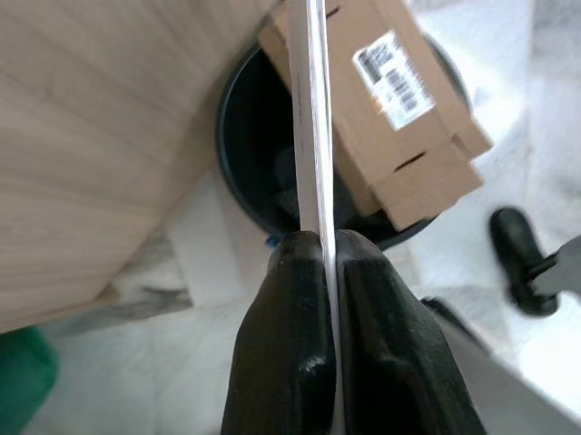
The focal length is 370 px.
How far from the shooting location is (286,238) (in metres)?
0.08

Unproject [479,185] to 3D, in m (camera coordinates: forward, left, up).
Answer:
(0.364, -0.183, 0.029)

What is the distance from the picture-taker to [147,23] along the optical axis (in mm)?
293

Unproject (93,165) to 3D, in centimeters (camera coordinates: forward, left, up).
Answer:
(35.5, 19.5, 4.8)

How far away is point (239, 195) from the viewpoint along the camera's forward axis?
41.3 cm

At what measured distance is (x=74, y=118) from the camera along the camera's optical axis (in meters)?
0.30

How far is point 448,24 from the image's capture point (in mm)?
670

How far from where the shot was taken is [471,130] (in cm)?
36.8

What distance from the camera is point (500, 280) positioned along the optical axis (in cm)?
62.8

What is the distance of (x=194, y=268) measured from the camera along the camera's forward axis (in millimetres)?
702

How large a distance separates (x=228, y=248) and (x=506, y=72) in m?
0.59

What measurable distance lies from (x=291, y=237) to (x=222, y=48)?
1.242ft

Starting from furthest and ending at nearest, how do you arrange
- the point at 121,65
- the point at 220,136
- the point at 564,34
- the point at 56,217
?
the point at 564,34 → the point at 220,136 → the point at 56,217 → the point at 121,65

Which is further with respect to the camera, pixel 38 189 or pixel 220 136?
pixel 220 136

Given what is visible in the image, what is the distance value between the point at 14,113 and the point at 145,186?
8.55 inches

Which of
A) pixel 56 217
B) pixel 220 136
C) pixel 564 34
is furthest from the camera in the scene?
pixel 564 34

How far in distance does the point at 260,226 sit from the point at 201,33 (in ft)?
0.66

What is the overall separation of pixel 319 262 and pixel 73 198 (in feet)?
1.21

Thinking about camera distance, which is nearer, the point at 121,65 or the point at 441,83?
the point at 121,65

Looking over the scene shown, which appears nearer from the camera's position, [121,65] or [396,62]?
[121,65]

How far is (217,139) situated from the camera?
43.4 centimetres

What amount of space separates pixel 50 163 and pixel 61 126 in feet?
0.12

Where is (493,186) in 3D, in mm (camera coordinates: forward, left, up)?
(643, -347, 50)
